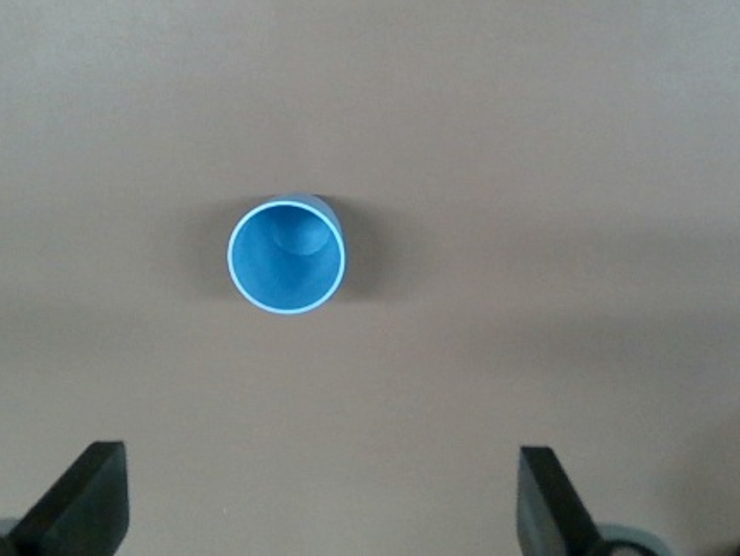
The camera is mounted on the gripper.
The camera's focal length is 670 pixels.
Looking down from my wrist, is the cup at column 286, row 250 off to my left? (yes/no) yes
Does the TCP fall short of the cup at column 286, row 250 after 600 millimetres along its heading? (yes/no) no
